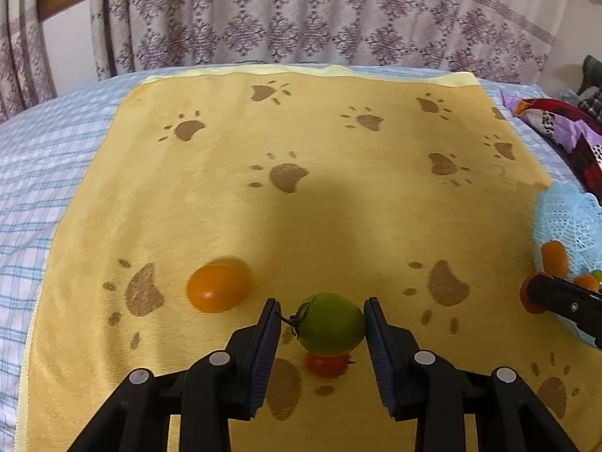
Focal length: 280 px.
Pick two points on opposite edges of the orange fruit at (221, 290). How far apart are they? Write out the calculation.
True span ~ 3.6 cm
Edges: (208, 262), (231, 309)
Span in the image = sqrt((231 - 208)**2 + (309 - 262)**2) = 52 px
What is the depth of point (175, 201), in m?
0.234
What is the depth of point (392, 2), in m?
0.567
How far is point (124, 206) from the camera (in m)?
0.220
